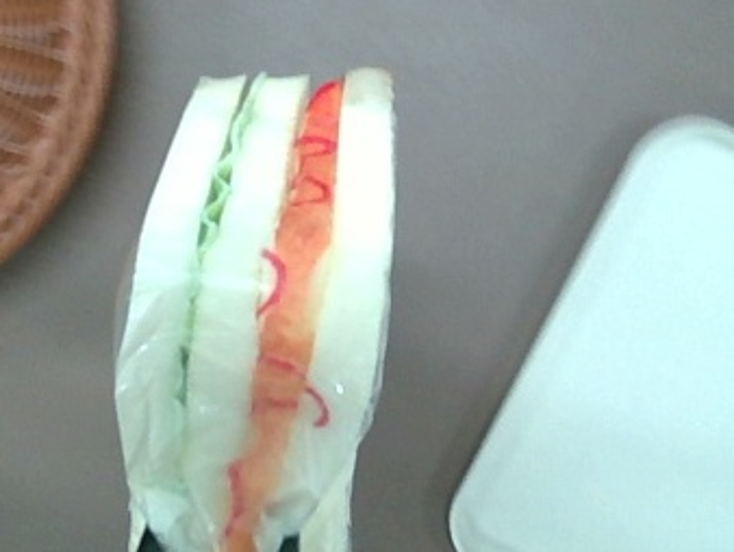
**Can you see a sandwich? (yes/no)**
Yes

